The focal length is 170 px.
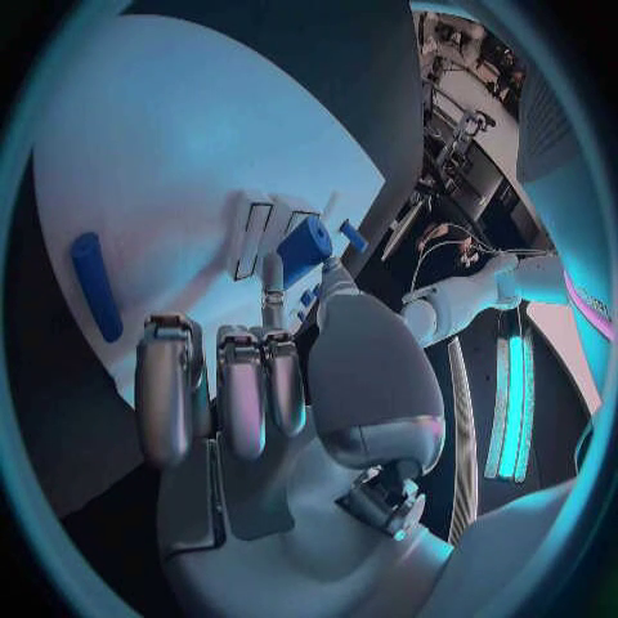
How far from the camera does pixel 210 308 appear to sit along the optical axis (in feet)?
0.472

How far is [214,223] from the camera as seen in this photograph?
9.6 centimetres

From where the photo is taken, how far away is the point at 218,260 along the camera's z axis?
0.388 ft

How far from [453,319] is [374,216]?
271 mm

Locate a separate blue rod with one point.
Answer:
(94, 282)

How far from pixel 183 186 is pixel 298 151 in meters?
0.080

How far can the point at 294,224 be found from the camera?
0.127m

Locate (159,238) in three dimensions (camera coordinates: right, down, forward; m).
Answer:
(-0.080, -0.031, 0.072)

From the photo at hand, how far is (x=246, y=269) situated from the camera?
132 millimetres

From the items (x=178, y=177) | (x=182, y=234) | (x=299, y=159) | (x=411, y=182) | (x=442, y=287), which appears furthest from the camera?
(x=411, y=182)

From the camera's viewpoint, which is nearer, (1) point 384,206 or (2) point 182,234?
(2) point 182,234

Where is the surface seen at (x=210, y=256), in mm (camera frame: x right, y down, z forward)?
(-67, -30, 111)

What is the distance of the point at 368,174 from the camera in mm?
203

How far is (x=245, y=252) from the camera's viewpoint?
11.9cm

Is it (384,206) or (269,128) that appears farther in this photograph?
(384,206)

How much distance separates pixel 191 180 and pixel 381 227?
54.2 centimetres

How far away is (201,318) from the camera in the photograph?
0.141 metres

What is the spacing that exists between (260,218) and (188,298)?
0.241 ft
